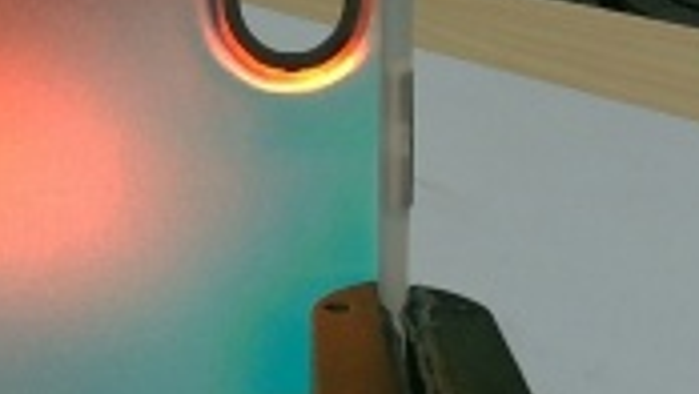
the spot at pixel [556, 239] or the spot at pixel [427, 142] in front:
The spot at pixel [556, 239]
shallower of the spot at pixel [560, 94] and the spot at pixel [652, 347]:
The spot at pixel [652, 347]
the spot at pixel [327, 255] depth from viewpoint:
14.0 centimetres
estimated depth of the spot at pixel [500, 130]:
40.4 centimetres
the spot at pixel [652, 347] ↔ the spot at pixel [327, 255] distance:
19.7 centimetres
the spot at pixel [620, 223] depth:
34.8 centimetres
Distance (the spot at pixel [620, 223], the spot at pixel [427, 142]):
9.8 centimetres
